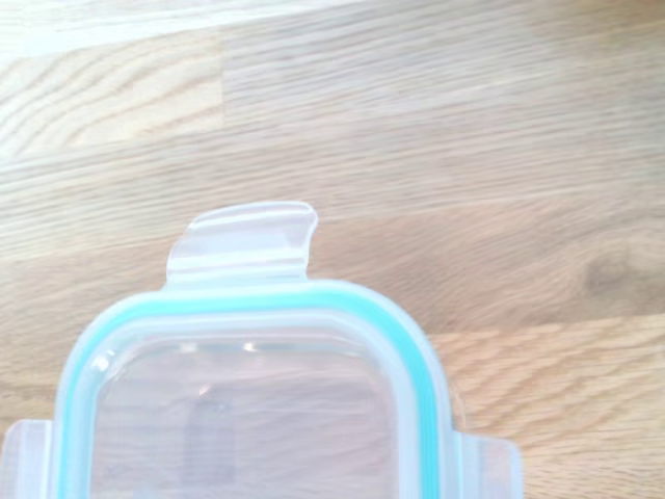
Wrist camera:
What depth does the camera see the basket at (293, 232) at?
I don't see any basket in this image.
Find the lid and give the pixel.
(250, 406)
